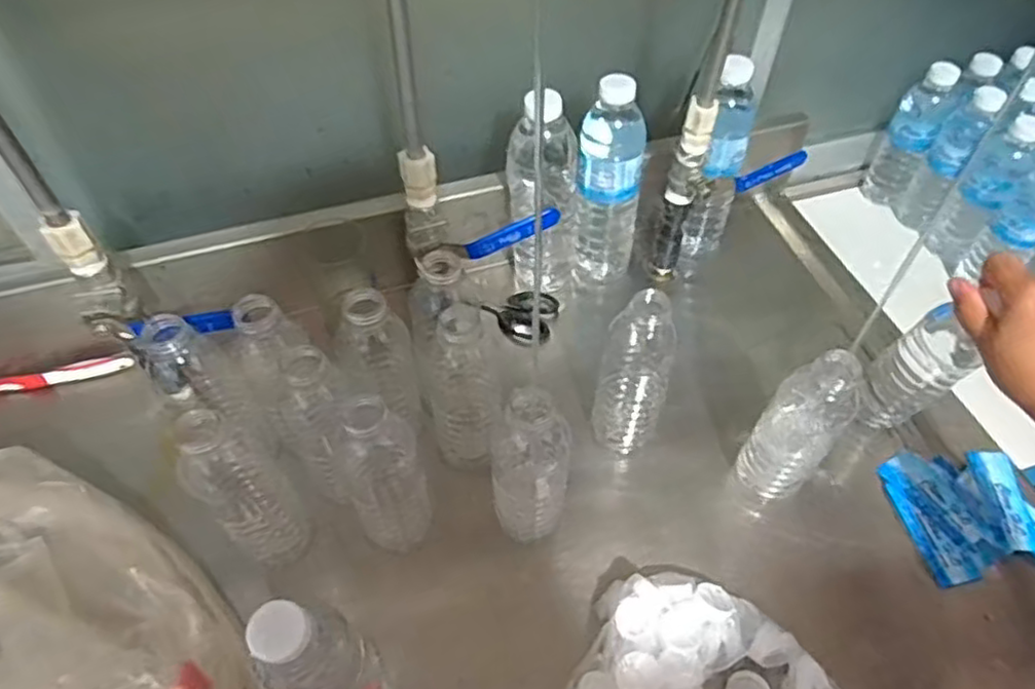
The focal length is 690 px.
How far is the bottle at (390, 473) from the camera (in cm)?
51.3
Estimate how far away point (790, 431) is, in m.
0.510
